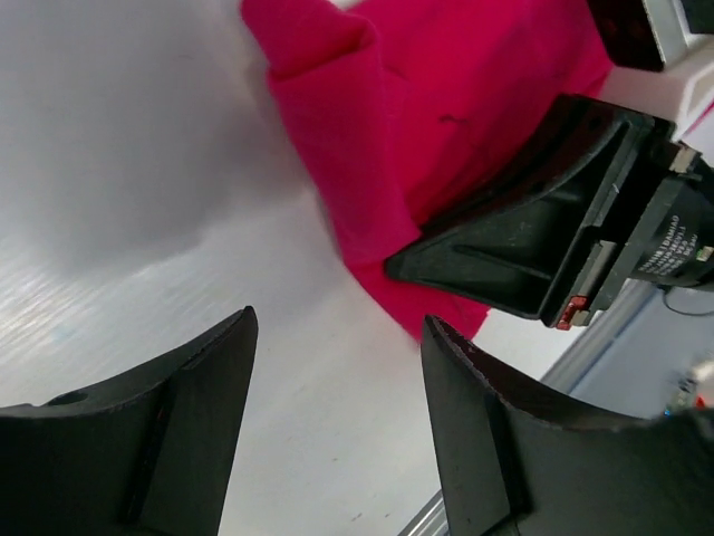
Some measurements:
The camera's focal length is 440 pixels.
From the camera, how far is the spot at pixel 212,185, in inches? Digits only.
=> 6.6
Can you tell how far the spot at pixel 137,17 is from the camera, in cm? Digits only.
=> 13.2
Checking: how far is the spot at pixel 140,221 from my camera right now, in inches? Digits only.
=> 6.2
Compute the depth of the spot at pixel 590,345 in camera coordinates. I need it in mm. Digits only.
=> 474
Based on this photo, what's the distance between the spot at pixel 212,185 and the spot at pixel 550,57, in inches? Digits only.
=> 7.8
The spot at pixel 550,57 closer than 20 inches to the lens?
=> Yep
